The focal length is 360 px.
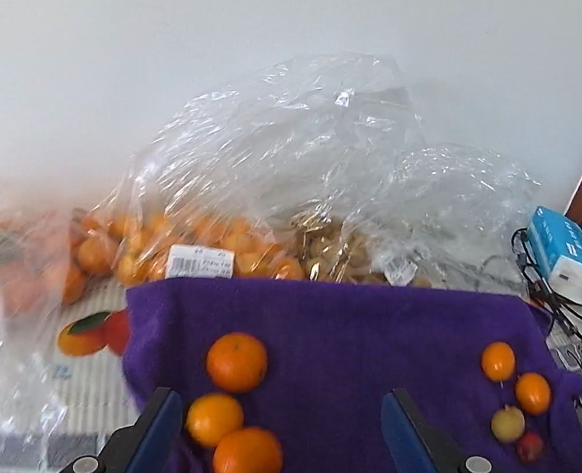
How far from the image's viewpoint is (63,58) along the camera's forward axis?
0.821 ft

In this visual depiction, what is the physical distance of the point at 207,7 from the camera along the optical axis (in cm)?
26.4

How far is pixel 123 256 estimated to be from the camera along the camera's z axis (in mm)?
288

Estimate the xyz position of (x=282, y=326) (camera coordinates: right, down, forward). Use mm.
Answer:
(-6, 68, 268)

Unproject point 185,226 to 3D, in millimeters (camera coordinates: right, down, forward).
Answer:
(-90, -10, 301)

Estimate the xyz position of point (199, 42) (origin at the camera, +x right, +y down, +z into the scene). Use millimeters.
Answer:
(-79, -177, 281)

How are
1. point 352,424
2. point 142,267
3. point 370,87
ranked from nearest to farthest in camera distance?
1. point 352,424
2. point 142,267
3. point 370,87

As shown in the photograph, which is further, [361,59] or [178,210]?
[178,210]

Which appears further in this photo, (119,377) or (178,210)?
(178,210)

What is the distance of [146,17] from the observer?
25.5 cm

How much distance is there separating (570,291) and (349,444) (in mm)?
378

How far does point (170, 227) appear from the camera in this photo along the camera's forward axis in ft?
0.977

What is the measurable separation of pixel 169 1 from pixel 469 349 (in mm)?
401

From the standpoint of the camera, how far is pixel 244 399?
0.220 metres

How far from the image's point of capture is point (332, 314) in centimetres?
27.7

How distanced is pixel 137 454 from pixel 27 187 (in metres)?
0.356

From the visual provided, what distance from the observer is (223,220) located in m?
0.310

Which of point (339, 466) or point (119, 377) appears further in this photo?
point (119, 377)

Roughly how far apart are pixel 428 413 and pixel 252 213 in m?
0.224

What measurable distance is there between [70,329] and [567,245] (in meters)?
0.567

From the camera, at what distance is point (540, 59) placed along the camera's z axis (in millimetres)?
342

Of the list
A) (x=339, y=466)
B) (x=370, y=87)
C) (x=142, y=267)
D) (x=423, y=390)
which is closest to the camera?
(x=339, y=466)

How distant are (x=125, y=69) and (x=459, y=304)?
0.364 meters
